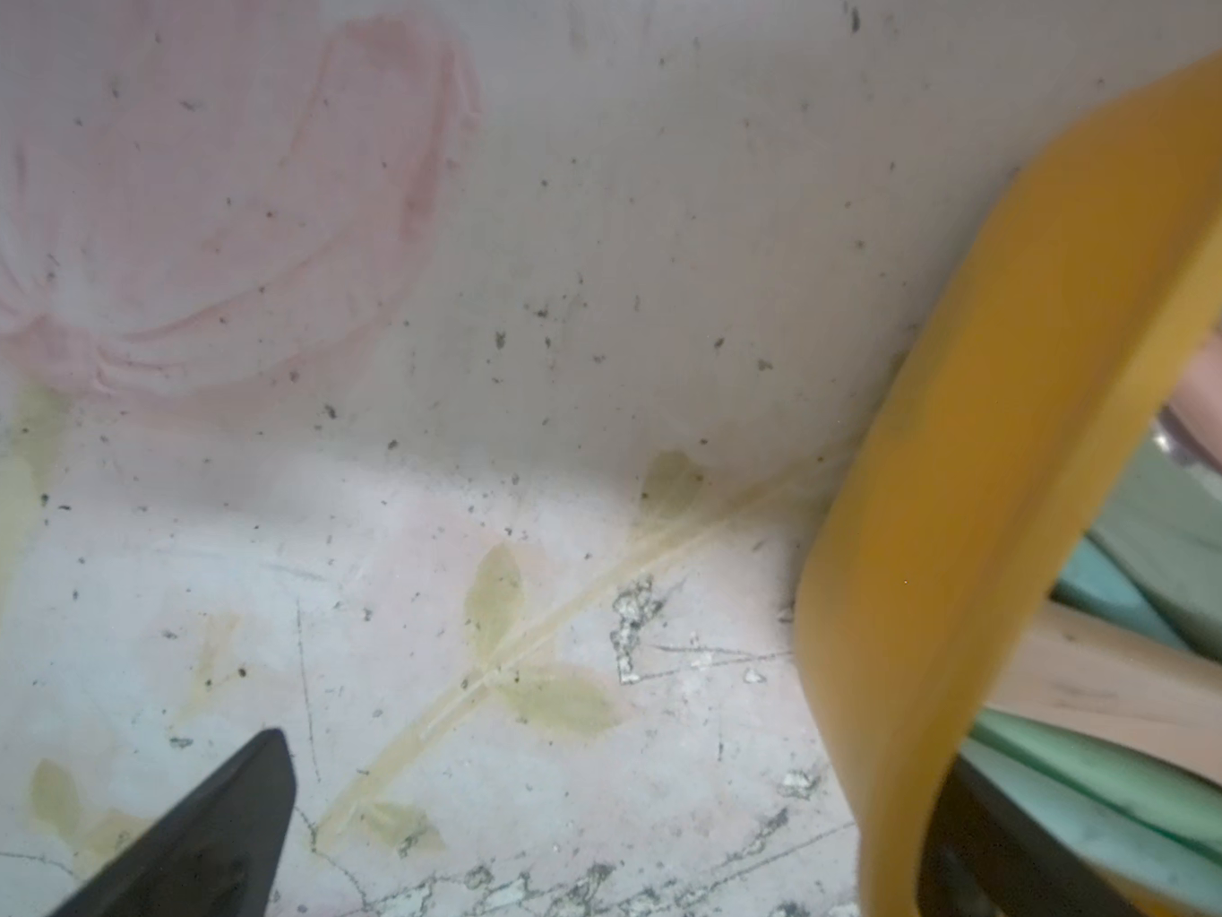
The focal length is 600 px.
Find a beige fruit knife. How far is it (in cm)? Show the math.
Pixel: (1089, 679)
Endpoints: (1182, 767), (1219, 664)
Apparent size = √((1219 − 1182)² + (767 − 664)²) = 109 px
Physical size ≈ 1.9 cm
Distance = focal length × physical size ÷ apparent size = 600 × 1.9 ÷ 109 = 10.5 cm
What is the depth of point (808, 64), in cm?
11.8
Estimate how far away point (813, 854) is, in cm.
15.0
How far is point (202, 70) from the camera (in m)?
0.115
